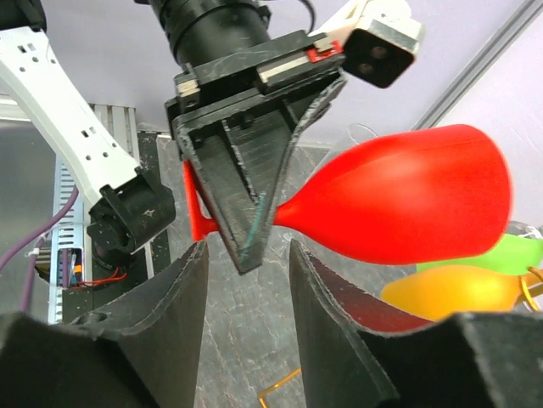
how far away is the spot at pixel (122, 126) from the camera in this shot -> That's 648 mm.
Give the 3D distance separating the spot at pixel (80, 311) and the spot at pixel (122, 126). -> Around 350 mm.
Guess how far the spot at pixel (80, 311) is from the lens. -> I'd say 430 mm.
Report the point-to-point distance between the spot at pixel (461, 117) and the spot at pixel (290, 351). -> I'd say 715 mm.
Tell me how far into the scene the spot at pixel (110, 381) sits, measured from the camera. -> The depth is 52 mm.
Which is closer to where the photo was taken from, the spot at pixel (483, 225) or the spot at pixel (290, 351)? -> It's the spot at pixel (483, 225).
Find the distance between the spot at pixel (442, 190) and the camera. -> Roughly 190 mm from the viewpoint.
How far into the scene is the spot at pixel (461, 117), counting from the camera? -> The camera is 904 mm from the spot at pixel (461, 117).
